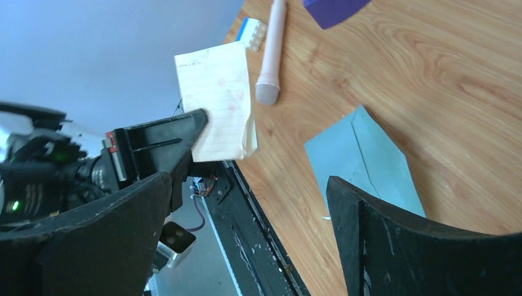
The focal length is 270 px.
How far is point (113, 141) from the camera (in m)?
0.247
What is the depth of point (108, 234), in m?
0.089
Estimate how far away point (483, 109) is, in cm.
29.5
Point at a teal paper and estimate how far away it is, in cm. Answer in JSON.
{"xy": [354, 153], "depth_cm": 39.8}
